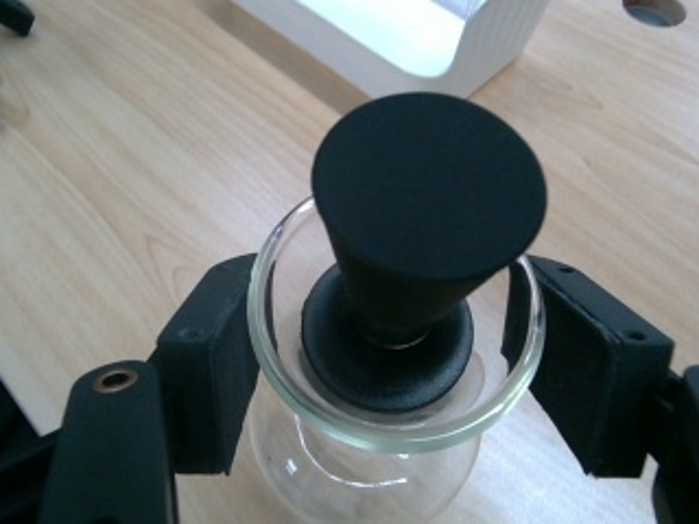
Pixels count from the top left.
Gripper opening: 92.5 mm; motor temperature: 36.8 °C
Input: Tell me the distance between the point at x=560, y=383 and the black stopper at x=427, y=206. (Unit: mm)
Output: Around 53 millimetres, point to point.
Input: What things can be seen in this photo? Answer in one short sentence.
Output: A clear glass-like container, a black object with a flat round top, black gripper fingers, a white box-like object and a wooden-looking table are in view.
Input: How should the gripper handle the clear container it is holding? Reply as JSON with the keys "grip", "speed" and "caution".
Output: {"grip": "gentle but steady, on both sides", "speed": "slow", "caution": "it looks like glass, so avoid squeezing hard or knocking it"}
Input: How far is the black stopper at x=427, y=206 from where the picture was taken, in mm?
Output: Maybe 51 millimetres.
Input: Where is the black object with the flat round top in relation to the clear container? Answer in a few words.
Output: In the clear container's opening.
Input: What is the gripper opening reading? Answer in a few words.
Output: 92.5 mm
